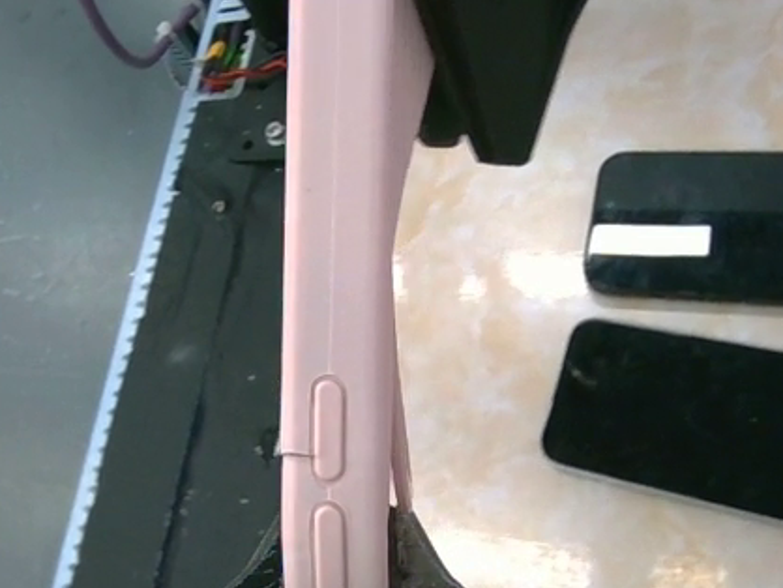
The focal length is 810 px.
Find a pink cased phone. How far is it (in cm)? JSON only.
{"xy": [356, 44], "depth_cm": 8.9}
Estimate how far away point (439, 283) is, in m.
0.41
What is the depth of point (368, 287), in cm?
9.0
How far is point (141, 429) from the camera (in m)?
0.44
